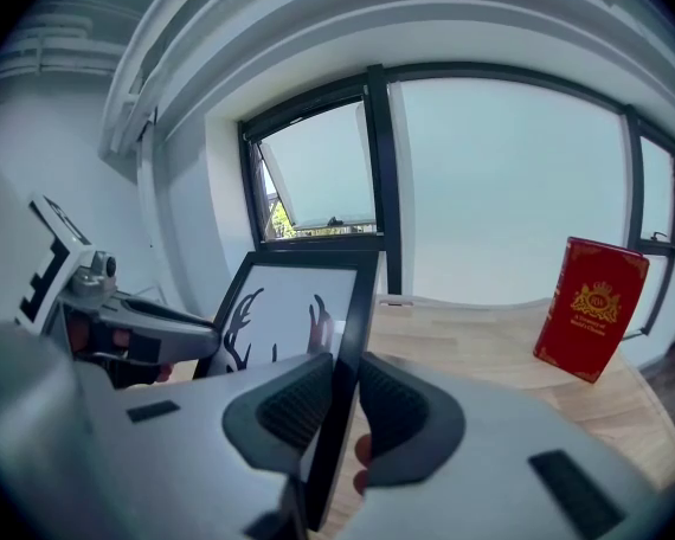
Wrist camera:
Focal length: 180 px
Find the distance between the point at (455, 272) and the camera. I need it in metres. 0.86 m.
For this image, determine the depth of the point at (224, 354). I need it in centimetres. 14 cm.
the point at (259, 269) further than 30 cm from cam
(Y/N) N.
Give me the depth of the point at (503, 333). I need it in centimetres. 36 cm.
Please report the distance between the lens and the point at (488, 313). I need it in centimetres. 45 cm.
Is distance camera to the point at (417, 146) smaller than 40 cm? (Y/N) N.
